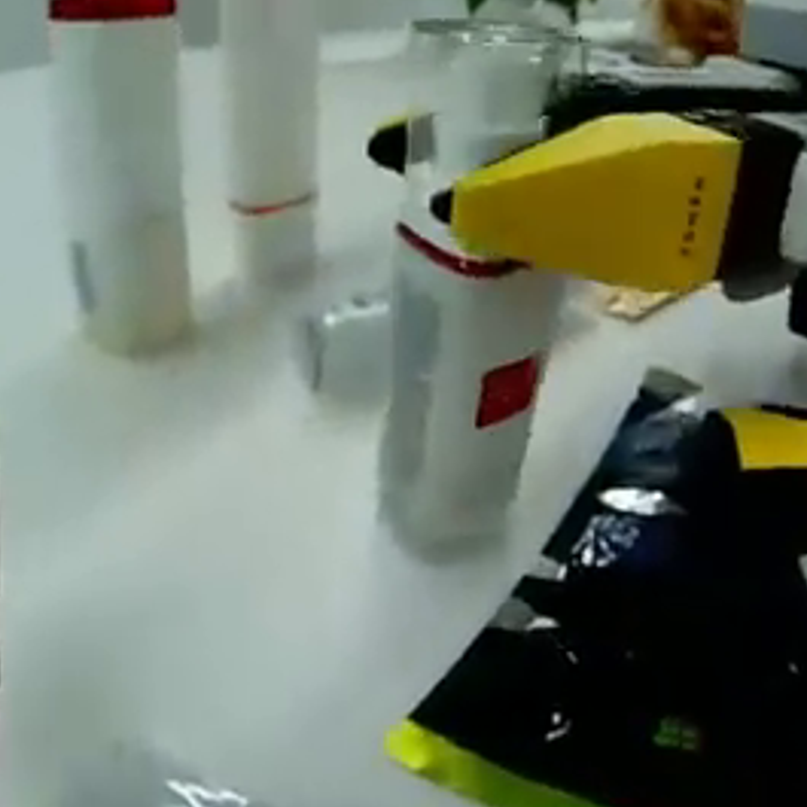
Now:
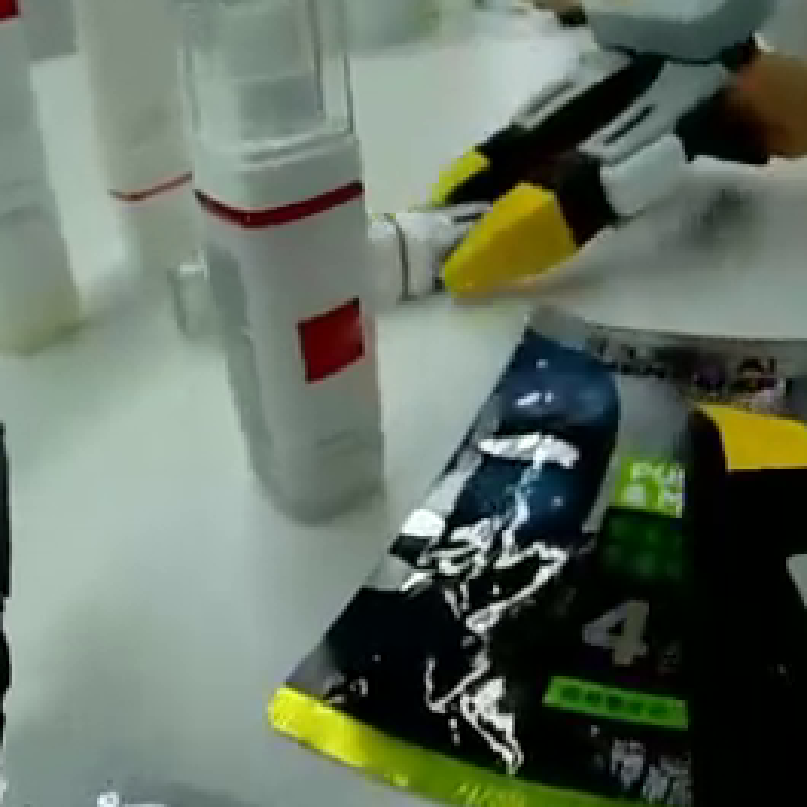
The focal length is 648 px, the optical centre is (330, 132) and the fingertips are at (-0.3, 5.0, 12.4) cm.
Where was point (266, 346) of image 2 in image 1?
[446, 391]
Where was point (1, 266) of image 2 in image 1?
[124, 268]
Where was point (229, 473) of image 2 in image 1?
[349, 507]
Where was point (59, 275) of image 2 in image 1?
[178, 283]
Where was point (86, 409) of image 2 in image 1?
[197, 424]
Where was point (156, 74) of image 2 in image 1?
[293, 92]
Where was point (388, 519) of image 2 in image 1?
[507, 563]
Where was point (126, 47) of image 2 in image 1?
[269, 60]
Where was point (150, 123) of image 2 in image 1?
[282, 140]
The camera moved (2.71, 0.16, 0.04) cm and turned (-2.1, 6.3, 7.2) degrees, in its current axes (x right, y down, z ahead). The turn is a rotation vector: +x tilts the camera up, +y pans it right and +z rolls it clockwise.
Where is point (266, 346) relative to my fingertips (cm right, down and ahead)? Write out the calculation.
Match in image 1: (446, 391)
Lens distortion: too large to triangulate
Estimated depth ≈ 12.1 cm
Right of the camera ≈ -1.2 cm
Down from the camera ≈ 4.2 cm
From the fingertips = (right, down, depth) - fingertips = (-1.2, 4.2, 12.1) - (-0.3, 5.0, 12.4) = (-0.9, -0.8, -0.3) cm
Between the fingers? yes
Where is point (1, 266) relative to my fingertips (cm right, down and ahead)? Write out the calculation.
Match in image 1: (124, 268)
Lens distortion: too large to triangulate
Estimated depth ≈ 20.1 cm
Right of the camera ≈ -11.4 cm
Down from the camera ≈ 4.7 cm
From the fingertips = (right, down, depth) - fingertips = (-11.4, 4.7, 20.1) - (-0.3, 5.0, 12.4) = (-11.1, -0.3, 7.7) cm
Between the fingers? no
